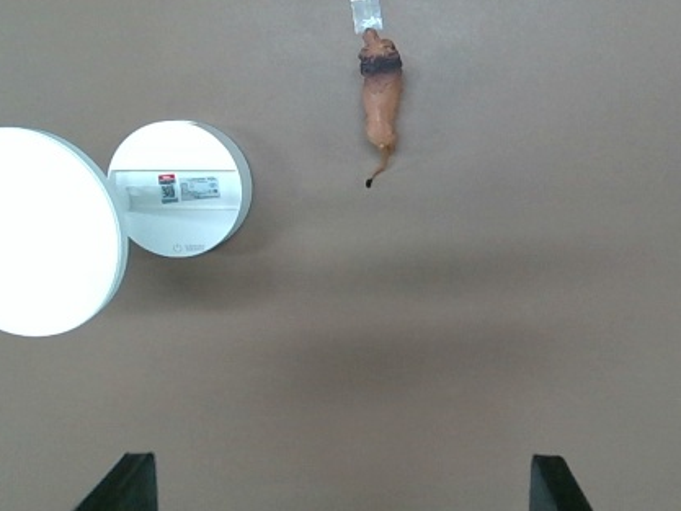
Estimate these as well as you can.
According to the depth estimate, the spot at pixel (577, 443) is 59.9 centimetres from the camera.
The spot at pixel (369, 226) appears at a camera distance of 57.4 centimetres.
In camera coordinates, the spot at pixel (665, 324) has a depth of 56.5 centimetres.
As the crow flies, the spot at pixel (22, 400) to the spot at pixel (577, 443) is 54.3 centimetres.
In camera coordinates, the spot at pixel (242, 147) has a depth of 57.0 centimetres.
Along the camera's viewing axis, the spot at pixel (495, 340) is 58.5 centimetres out.
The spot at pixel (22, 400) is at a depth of 64.9 centimetres.
